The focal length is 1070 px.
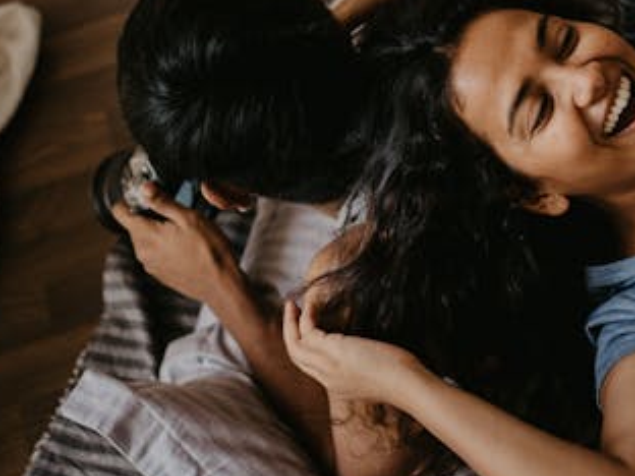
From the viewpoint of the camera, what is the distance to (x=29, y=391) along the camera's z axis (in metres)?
1.43

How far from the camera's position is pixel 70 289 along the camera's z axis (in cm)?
148

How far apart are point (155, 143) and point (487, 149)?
293 mm

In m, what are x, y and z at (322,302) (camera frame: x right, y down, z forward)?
(0.00, 0.06, 1.03)

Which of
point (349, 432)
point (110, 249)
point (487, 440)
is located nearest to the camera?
point (487, 440)

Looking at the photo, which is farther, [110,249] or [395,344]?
[110,249]

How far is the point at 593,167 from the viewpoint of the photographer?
2.95ft

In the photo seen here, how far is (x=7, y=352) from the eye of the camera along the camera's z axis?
1.45 meters

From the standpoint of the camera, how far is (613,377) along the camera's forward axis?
934mm

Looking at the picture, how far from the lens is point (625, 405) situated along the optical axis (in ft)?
2.93

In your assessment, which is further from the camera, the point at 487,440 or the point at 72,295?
the point at 72,295

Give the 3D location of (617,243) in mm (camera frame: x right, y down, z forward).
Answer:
(281, 3, 1035)

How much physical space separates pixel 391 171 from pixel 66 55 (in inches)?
31.6

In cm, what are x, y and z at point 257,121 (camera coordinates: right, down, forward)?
(-5, -10, 91)

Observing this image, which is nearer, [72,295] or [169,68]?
[169,68]

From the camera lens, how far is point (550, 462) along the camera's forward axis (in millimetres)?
860

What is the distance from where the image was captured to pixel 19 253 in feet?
4.95

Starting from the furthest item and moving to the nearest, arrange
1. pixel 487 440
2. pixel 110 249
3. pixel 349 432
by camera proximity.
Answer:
1. pixel 110 249
2. pixel 349 432
3. pixel 487 440

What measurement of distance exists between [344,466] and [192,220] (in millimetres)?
299

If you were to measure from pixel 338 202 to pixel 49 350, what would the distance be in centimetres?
57

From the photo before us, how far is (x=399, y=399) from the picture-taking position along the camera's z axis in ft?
3.06

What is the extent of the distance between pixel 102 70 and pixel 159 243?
52 cm

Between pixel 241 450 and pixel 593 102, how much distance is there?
1.58 feet
